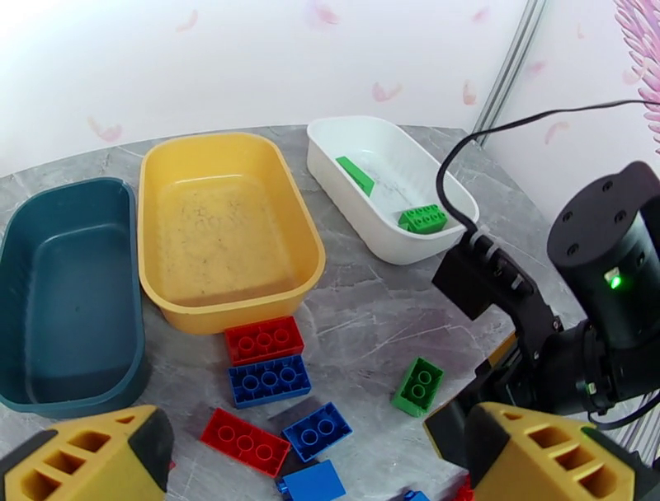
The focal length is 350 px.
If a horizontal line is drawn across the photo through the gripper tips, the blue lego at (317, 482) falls below it.
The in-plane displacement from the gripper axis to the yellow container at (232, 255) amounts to 9.5 cm to the left and 7.9 cm down.
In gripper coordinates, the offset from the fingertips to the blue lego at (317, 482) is 0.4 cm to the left, 15.9 cm down and 5.6 cm forward.
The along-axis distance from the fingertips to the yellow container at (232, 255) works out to 26.6 cm.
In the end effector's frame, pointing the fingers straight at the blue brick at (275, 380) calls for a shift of 3.8 cm to the left and 12.8 cm down.
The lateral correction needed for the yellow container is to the left.
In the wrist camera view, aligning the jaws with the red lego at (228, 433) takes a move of 7.3 cm to the left and 14.3 cm down.
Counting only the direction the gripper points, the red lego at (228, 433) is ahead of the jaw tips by 8.8 cm.
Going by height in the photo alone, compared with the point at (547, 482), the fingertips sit higher.
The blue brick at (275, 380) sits 19.1 cm from the gripper's fingertips.
